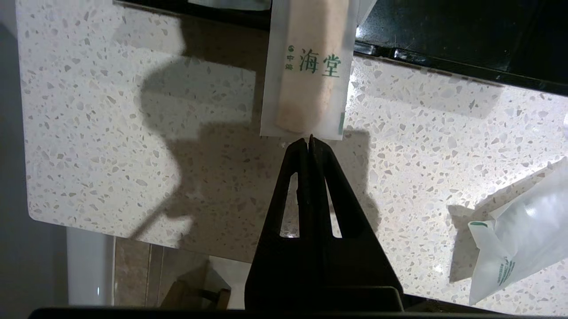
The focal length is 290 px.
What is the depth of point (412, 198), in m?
0.185
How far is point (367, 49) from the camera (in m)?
0.154
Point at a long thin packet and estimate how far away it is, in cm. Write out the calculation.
Pixel: (308, 66)
Endpoints: (266, 63), (350, 71)
Size in pixels = √((350 − 266)² + (71 − 63)²) = 84 px
Physical size ≈ 3.5 cm
Depth = focal length × physical size ÷ size in pixels = 290 × 3.5 ÷ 84 = 12.1 cm
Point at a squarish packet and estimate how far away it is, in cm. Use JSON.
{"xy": [519, 234], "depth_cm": 15.7}
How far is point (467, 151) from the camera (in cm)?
17.5
